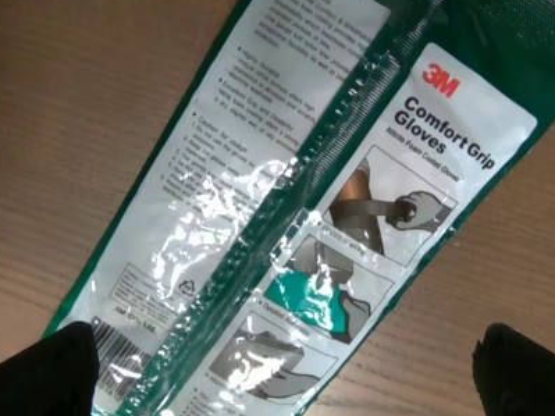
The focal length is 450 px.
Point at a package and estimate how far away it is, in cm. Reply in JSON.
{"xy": [408, 50], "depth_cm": 18.9}
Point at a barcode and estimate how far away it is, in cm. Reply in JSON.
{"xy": [123, 359], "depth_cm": 24.1}
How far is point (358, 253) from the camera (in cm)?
21.4
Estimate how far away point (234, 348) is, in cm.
22.6
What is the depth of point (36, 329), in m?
0.240
